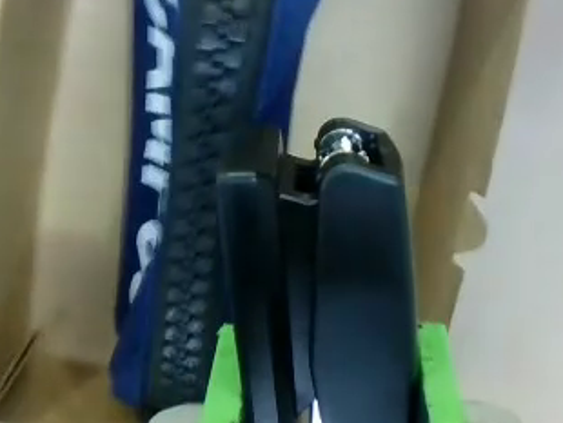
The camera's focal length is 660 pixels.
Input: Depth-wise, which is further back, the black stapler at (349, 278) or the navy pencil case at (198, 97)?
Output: navy pencil case
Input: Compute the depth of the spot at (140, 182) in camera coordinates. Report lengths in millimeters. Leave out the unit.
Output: 224
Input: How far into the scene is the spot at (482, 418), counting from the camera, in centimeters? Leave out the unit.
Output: 11.1
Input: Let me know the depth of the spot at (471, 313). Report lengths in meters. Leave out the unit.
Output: 0.328
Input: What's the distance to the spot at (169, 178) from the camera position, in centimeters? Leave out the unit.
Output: 20.4
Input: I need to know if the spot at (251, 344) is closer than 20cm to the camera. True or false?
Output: True
